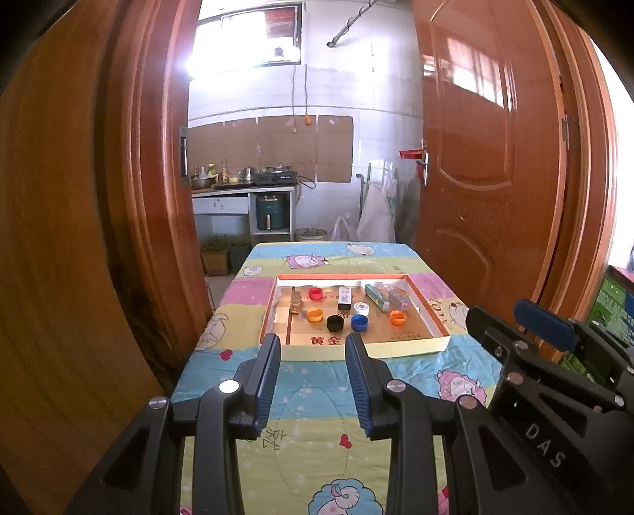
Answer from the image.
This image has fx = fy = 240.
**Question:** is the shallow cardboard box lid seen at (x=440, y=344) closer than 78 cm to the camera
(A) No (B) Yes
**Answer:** B

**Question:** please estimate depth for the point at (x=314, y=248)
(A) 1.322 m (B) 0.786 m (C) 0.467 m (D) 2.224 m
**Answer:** B

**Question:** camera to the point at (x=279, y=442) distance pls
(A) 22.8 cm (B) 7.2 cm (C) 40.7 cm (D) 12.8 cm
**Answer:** A

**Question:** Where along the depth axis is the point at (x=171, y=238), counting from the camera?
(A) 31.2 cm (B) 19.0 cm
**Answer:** A

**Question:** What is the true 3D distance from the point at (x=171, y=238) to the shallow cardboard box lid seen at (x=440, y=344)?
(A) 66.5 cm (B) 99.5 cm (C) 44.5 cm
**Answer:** C

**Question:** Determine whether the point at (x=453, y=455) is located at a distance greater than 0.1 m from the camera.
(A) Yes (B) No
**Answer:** B

